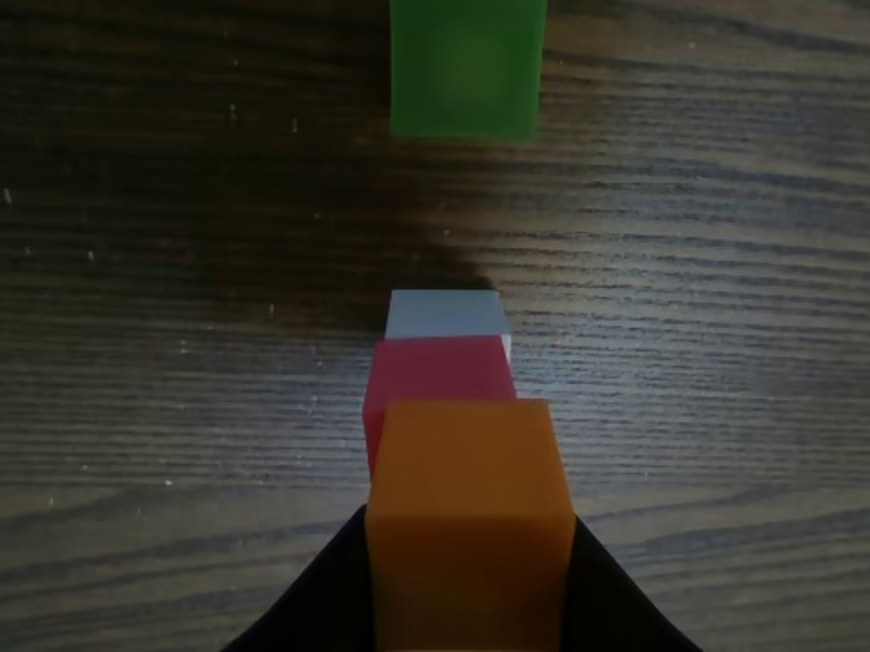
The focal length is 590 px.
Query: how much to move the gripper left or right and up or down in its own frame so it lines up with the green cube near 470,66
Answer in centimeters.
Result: left 0.1 centimeters and up 7.0 centimeters
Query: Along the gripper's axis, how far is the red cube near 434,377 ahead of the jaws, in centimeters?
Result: approx. 2.1 centimeters
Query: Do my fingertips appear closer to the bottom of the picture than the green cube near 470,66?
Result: yep
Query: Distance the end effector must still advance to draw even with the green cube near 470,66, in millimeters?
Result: approx. 38 millimeters
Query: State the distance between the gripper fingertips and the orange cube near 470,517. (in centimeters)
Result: approx. 2.4 centimeters
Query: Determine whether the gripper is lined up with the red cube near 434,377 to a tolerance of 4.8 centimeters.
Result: yep
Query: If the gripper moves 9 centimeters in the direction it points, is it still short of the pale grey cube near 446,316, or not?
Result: nope
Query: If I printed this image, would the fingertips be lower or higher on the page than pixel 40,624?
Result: higher
